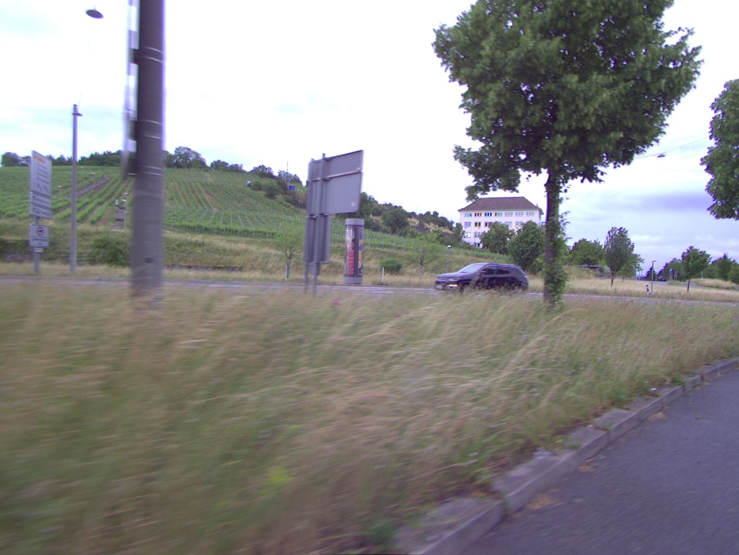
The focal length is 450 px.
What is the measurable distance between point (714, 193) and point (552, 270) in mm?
10000

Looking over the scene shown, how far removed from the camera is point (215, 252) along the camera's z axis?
51.3 metres

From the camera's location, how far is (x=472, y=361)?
17.0ft

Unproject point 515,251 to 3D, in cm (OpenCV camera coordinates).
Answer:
(1612, -271, 4988)

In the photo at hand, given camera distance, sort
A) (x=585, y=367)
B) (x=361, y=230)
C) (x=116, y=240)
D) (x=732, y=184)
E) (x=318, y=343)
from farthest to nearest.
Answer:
(x=116, y=240) > (x=361, y=230) > (x=732, y=184) > (x=585, y=367) > (x=318, y=343)

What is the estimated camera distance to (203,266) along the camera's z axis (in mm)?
39825

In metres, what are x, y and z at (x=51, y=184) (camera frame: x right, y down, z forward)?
(-15.87, -4.43, 22.97)

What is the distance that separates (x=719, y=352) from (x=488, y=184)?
5.69m

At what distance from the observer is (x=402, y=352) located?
15.9ft

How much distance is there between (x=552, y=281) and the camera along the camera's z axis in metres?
10.6

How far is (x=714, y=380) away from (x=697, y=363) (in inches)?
13.2

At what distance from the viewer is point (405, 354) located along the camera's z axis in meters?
4.72

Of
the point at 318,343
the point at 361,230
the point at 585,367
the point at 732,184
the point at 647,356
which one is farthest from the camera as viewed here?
the point at 361,230

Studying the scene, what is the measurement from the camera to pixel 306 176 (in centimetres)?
1022

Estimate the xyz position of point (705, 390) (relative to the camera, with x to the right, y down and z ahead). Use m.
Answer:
(4.84, 1.56, 6.45)

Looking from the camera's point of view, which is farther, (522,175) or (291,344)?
(522,175)

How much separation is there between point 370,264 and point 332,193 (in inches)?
1945

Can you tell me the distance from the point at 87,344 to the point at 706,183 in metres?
18.7

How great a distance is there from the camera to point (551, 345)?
6.71 metres

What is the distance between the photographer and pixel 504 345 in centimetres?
644

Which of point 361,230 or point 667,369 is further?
point 361,230

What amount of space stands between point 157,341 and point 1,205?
8095 centimetres

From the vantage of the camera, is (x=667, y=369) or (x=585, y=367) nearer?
(x=585, y=367)
